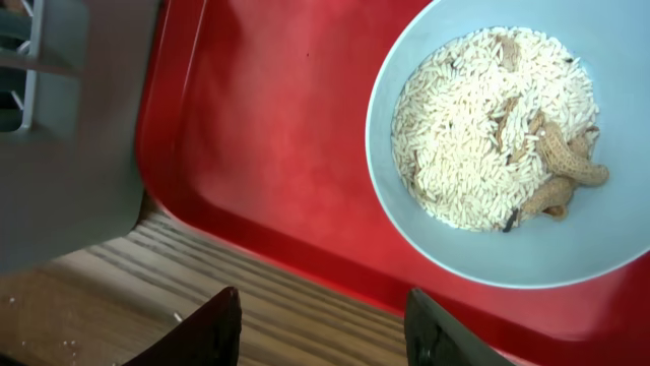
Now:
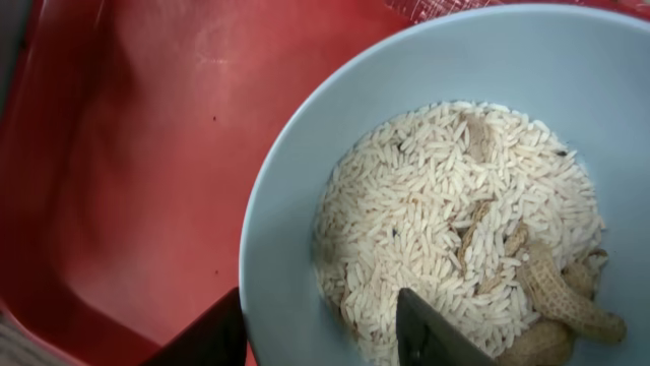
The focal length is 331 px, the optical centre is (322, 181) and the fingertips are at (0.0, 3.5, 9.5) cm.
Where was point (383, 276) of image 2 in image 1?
[443, 155]
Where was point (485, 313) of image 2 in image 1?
[514, 176]
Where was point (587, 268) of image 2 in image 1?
[585, 140]
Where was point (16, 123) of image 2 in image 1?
[159, 67]
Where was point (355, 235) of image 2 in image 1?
[422, 129]
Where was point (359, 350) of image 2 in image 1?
[426, 209]
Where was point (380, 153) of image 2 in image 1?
[438, 69]
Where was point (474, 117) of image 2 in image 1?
[507, 38]
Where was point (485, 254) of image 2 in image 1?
[515, 133]
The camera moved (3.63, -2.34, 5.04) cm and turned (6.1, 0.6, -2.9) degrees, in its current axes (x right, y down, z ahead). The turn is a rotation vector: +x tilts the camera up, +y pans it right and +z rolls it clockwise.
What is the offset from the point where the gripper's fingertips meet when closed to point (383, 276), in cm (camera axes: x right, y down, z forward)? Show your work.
In image 1: (443, 155)
Lens distortion: small
Without the rotation = (443, 155) rotated by (-6.1, -0.6, 2.9) degrees = (439, 196)
Disparity in y = 196 - 276 = -80 px
Pixels from centre = 196 - 181 = 15 px
Depth = (focal length * move down - pixels from centre * move ahead) / disparity = (331 * (-2.34) - 15 * 5.04) / (-80) = (-774.54 - 75.6) / (-80) = -850.14 / (-80) = 10.6 cm
Right of the camera = (x - centre x) * depth / focal length = (383 - 322) * 10.6 / 331 = 2.0 cm
Down from the camera = (y - centre y) * depth / focal length = (276 - 181) * 10.6 / 331 = 3.0 cm
Offset = (right, down, depth) - fingertips = (2.0, 3.0, 10.6) - (0.0, 3.5, 9.5) = (2.0, -0.5, 1.1) cm
Would the fingertips close on that exact spot? maybe
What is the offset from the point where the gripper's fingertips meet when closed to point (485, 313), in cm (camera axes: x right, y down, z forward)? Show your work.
In image 1: (514, 176)
Lens distortion: small
Without the rotation = (514, 176) rotated by (-6.1, -0.6, 2.9) degrees = (510, 221)
Disparity in y = 221 - 313 = -92 px
Pixels from centre = 221 - 181 = 40 px
Depth = (focal length * move down - pixels from centre * move ahead) / disparity = (331 * (-2.34) - 40 * 5.04) / (-92) = (-774.54 - 201.6) / (-92) = -976.14 / (-92) = 10.6 cm
Right of the camera = (x - centre x) * depth / focal length = (485 - 322) * 10.6 / 331 = 5.2 cm
Down from the camera = (y - centre y) * depth / focal length = (313 - 181) * 10.6 / 331 = 4.2 cm
Offset = (right, down, depth) - fingertips = (5.2, 4.2, 10.6) - (0.0, 3.5, 9.5) = (5.2, 0.7, 1.1) cm
Would the fingertips close on that exact spot? no
